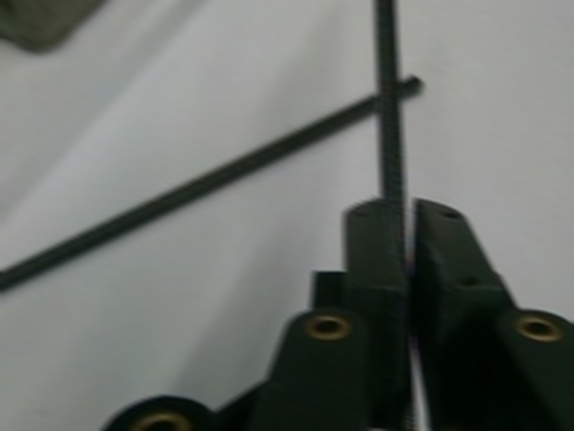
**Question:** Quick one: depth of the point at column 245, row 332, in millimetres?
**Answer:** 152 mm

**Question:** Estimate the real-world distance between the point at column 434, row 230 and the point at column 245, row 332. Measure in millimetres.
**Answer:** 81 mm

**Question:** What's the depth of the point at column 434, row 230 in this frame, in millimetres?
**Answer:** 86 mm

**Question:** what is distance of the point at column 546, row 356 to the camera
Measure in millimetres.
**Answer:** 60 mm

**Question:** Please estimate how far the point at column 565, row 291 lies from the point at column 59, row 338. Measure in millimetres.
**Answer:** 152 mm

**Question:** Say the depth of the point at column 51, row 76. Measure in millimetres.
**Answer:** 193 mm

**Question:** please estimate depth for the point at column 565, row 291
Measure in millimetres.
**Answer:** 160 mm

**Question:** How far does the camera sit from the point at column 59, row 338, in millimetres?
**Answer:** 150 mm

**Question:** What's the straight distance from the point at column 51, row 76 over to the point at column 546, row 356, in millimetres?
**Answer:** 186 mm

